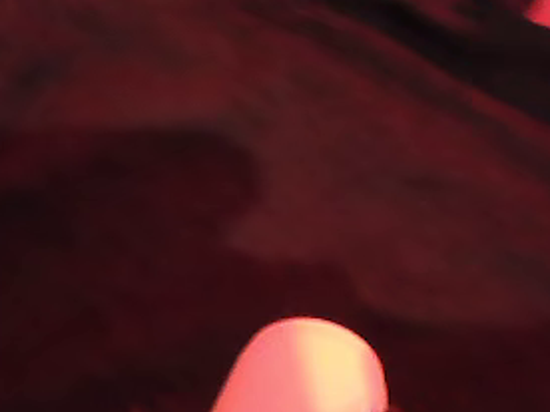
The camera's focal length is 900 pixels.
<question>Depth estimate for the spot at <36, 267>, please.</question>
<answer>Approximately 277 mm.</answer>
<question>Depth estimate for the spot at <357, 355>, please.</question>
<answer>Approximately 144 mm.</answer>
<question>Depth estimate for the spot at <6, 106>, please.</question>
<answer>Approximately 295 mm.</answer>
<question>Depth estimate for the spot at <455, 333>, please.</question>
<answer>Approximately 295 mm.</answer>
